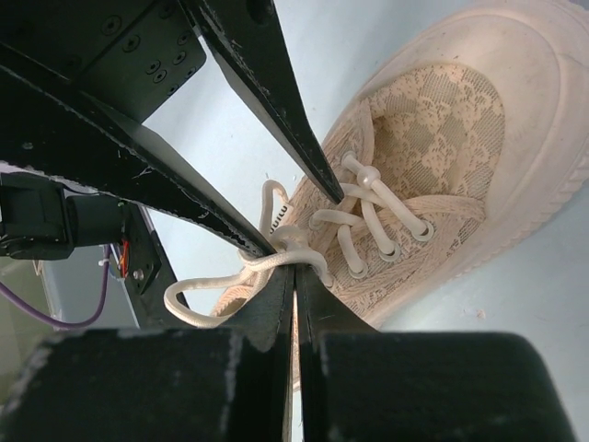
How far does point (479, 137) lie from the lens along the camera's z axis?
0.419 ft

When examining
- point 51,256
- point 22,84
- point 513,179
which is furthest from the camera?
point 51,256

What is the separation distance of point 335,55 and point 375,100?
89mm

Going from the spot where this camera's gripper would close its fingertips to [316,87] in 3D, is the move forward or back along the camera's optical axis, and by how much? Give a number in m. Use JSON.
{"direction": "forward", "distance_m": 0.089}

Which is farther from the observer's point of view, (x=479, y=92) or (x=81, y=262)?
(x=81, y=262)

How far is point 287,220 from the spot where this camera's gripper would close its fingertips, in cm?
3.5

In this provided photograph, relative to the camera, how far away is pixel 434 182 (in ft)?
0.505

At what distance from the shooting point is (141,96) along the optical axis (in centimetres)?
13.1

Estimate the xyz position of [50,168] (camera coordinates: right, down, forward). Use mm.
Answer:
(-59, -13, 84)

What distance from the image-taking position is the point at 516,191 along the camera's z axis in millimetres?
124

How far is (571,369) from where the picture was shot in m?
0.152

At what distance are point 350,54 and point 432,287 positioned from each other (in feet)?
0.483

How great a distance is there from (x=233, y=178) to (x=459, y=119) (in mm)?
208

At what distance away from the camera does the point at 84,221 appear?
1.331ft

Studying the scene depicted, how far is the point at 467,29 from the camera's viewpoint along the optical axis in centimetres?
12.4

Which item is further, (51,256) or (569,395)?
(51,256)

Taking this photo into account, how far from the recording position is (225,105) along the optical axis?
31.0 centimetres

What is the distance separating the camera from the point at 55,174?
8.6cm

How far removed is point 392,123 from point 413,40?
1.38 inches

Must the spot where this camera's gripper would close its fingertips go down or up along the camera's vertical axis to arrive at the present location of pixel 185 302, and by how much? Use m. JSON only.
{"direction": "down", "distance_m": 0.067}

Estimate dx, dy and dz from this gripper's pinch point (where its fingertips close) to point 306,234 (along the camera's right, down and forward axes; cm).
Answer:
(0.5, -1.1, 1.6)

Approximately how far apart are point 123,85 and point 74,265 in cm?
65.8

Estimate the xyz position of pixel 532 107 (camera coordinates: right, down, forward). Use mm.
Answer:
(75, -37, 113)

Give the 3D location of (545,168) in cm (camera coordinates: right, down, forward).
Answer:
(8.2, -1.8, 11.9)

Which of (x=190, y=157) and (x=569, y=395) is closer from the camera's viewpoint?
(x=569, y=395)

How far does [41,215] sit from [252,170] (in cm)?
24.2

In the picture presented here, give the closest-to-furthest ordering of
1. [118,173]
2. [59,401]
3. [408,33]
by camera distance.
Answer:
1. [59,401]
2. [118,173]
3. [408,33]
